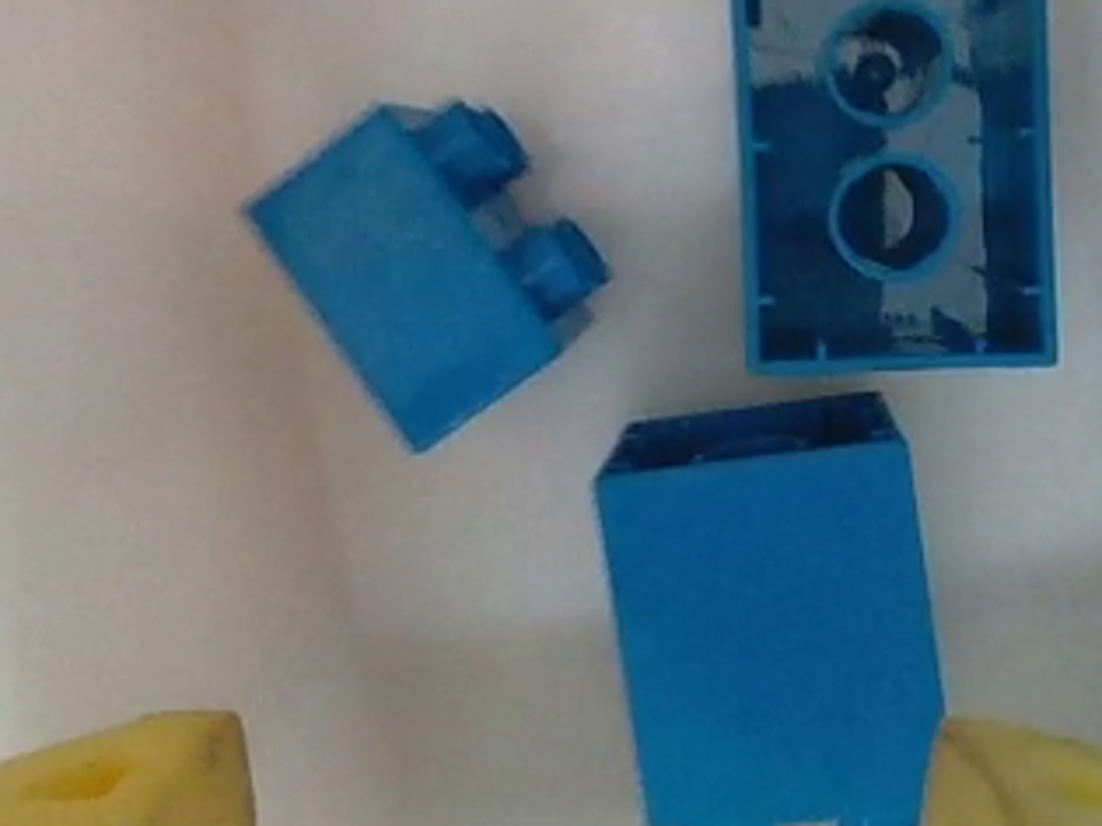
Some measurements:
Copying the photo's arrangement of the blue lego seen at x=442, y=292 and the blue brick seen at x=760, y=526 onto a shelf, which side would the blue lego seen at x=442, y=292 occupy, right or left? left
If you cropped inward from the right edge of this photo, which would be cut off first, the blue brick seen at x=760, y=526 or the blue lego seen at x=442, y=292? the blue brick
